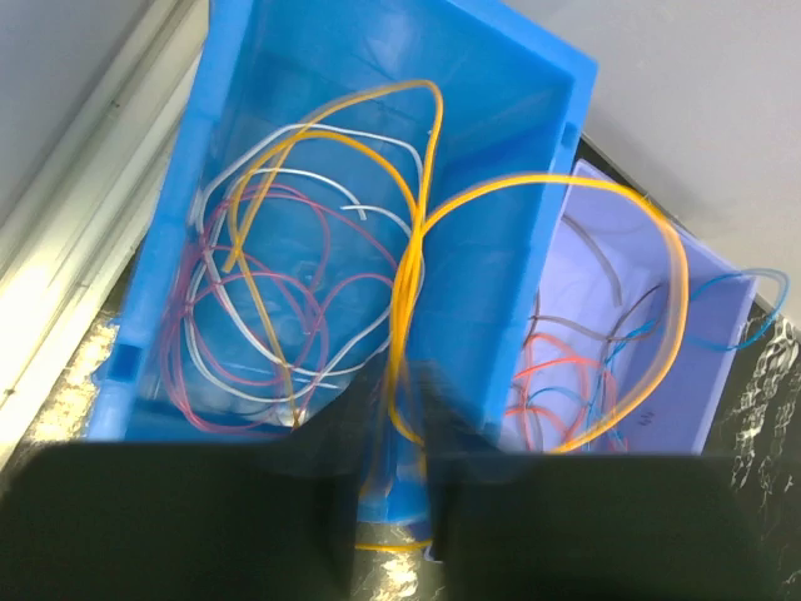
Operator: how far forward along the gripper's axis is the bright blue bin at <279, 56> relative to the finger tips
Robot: approximately 18.2 centimetres
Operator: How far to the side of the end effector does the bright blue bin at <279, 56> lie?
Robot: 6.4 centimetres left
